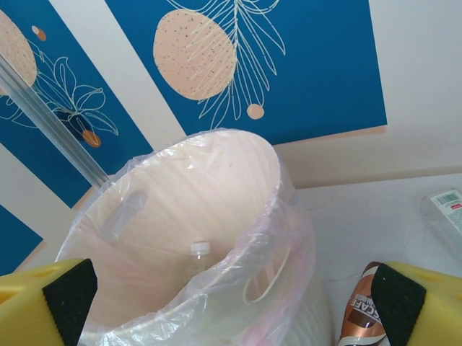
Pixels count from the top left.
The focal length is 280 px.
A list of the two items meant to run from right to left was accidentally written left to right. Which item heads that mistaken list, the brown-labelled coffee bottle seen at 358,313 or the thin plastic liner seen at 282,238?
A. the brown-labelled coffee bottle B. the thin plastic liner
B
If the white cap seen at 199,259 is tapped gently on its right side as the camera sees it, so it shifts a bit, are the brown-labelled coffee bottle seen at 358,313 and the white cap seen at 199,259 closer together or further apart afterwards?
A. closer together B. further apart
B
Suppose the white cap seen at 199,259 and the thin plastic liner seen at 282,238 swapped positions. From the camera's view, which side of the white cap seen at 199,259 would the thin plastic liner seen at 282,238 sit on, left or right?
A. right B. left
B
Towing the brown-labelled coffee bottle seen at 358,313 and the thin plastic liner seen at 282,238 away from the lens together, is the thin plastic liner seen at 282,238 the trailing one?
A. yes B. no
A
